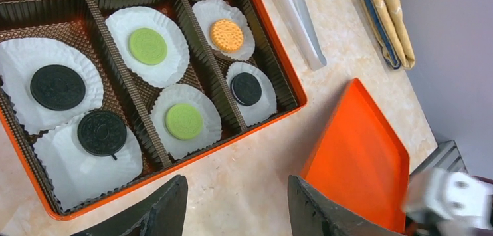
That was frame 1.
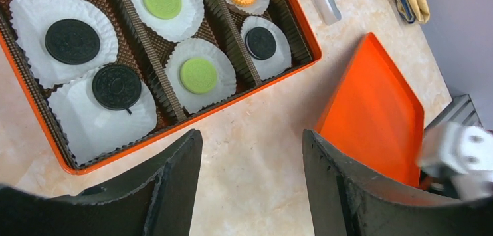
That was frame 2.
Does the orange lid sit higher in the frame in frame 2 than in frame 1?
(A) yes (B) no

(A)

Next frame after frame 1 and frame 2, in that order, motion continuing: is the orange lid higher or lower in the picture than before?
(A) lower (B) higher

(B)

